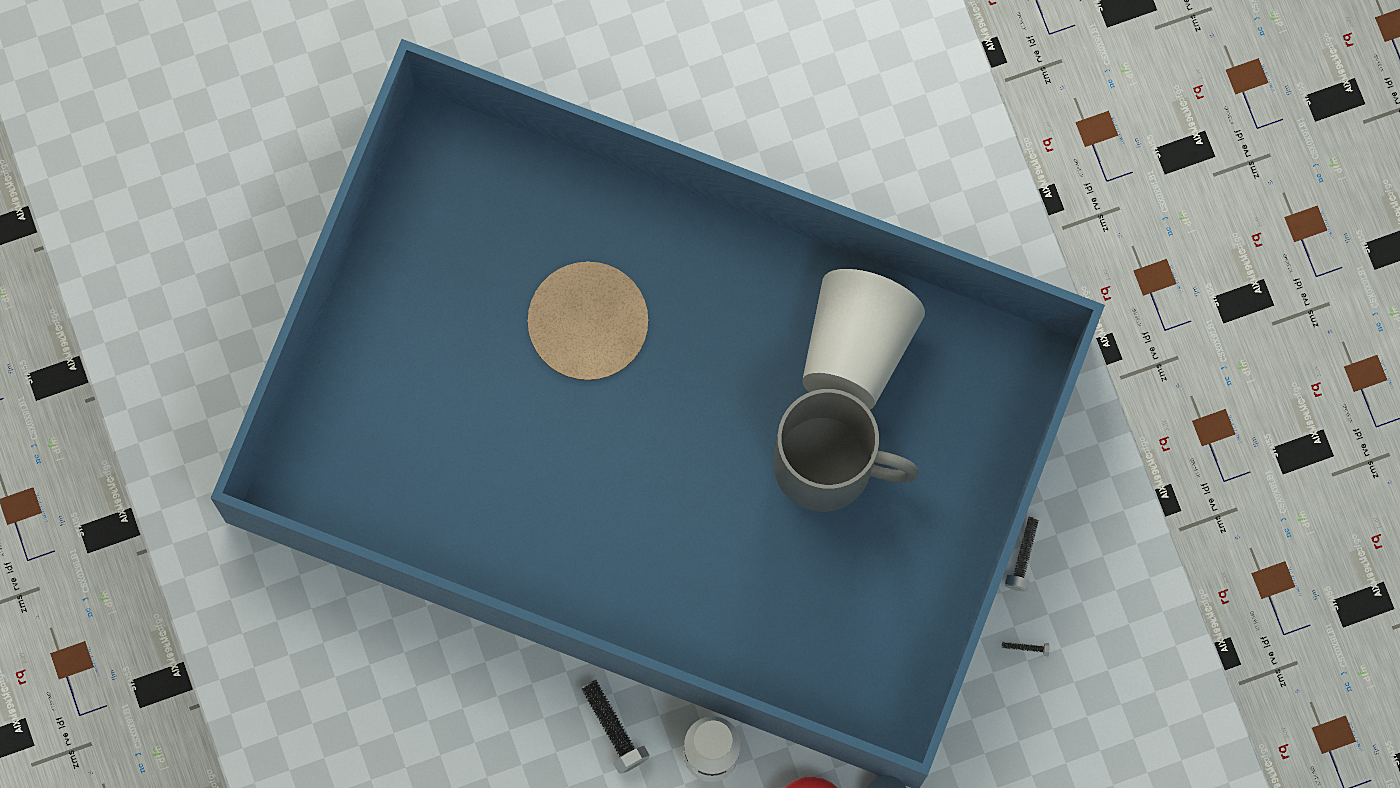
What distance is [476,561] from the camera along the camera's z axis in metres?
3.361

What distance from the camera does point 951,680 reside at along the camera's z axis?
3.302m

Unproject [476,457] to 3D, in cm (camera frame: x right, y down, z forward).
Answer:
(-18.2, 5.2, 337.7)

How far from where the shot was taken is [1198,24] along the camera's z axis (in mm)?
4228

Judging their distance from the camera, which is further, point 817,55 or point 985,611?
point 817,55

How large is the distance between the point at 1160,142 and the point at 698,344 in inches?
37.65

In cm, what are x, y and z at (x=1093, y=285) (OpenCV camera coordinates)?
(39.6, -10.9, 417.5)

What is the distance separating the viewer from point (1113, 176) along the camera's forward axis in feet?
13.768

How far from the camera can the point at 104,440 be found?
4132 mm

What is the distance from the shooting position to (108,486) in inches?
162.32

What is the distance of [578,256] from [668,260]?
2.91 inches

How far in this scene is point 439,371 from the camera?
339.0 cm

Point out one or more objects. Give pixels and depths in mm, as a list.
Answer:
- coaster (588, 321): 3396 mm
- bolt (614, 729): 3321 mm

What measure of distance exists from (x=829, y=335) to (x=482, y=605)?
353 millimetres

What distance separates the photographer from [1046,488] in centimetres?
338.1

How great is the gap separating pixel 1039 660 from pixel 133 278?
2.634 ft
